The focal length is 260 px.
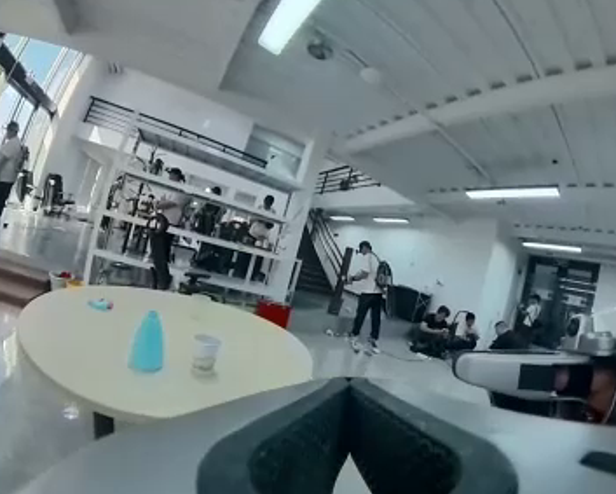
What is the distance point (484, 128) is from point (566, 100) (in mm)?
1028

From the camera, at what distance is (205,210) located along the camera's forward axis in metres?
3.44

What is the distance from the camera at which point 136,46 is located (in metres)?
2.32

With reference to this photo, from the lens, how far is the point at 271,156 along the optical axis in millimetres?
8793

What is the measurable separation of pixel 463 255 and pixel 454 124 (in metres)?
3.23

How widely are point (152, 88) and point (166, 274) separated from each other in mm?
7680

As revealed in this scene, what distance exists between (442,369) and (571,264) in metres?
3.79

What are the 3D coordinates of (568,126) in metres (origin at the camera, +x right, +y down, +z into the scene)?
(2.337, -1.144, 1.615)

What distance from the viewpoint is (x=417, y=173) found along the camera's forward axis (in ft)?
13.05

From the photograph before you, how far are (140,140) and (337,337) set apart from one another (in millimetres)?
3709

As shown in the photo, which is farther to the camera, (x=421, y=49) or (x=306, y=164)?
(x=306, y=164)

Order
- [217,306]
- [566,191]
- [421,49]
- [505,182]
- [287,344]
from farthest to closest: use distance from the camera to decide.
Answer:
[505,182], [566,191], [421,49], [217,306], [287,344]

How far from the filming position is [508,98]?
5.281 ft

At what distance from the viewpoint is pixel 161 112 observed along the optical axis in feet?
22.87

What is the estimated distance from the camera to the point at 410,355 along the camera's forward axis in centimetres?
381.8

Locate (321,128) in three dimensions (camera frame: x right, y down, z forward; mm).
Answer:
(169, -1646, 3478)

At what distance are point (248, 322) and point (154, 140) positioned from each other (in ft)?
7.83

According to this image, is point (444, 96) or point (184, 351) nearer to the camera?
point (184, 351)

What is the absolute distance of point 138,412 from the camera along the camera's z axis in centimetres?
41.4

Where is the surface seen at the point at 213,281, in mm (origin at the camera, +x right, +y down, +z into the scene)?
(-939, 343, 2572)

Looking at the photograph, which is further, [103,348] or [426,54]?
[426,54]

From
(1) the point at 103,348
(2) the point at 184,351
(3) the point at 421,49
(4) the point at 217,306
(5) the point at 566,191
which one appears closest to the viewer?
(1) the point at 103,348

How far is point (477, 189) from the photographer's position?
2995 mm
